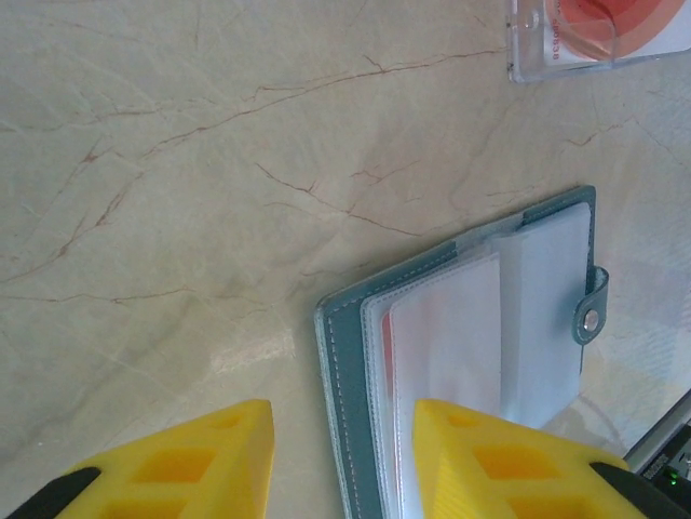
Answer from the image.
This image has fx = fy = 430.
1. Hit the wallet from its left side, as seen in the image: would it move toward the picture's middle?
no
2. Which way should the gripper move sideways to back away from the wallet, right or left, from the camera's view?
left
